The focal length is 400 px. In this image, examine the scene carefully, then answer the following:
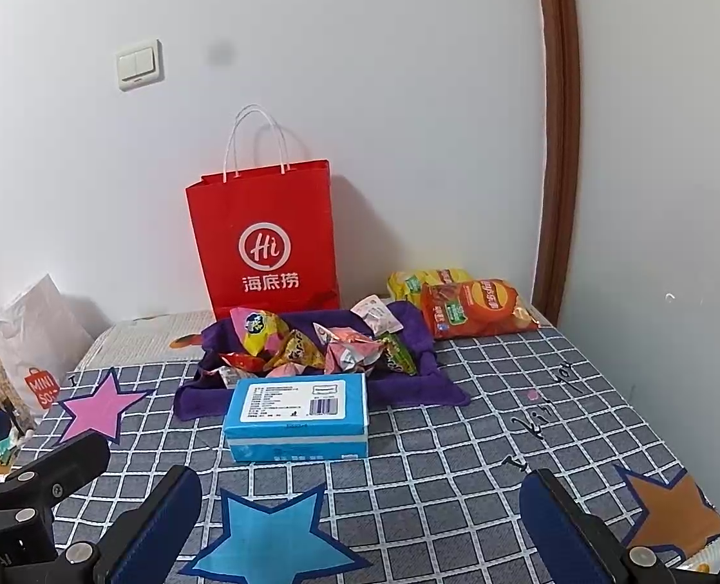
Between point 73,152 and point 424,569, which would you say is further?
point 73,152

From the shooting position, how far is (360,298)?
826 millimetres

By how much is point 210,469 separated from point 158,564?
0.37 m

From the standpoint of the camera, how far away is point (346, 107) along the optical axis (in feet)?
2.20

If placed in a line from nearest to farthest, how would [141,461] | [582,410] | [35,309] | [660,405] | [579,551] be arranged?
[579,551]
[141,461]
[582,410]
[660,405]
[35,309]

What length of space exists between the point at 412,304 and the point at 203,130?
0.49 m

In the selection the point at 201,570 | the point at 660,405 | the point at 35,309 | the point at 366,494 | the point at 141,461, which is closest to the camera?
the point at 201,570

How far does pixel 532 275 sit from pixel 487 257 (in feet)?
0.44

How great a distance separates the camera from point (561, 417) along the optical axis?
1.453 feet

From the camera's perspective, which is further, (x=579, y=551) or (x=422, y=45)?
(x=422, y=45)

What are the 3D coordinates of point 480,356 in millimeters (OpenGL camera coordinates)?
(186, -96, -584)

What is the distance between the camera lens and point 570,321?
80.4cm

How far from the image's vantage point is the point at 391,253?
0.80m

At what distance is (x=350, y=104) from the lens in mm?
668

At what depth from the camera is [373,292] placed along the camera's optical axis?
830 mm

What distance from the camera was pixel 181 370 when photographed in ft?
1.90

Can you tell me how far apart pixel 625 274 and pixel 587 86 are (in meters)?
0.38

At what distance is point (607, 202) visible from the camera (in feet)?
2.08

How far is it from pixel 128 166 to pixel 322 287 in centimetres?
45.2

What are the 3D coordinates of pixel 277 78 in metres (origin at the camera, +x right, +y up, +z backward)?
(-0.144, 0.391, -0.628)

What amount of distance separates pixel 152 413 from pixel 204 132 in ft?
1.61

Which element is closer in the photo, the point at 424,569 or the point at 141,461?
the point at 424,569

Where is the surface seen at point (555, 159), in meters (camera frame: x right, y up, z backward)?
(0.400, 0.291, -0.724)
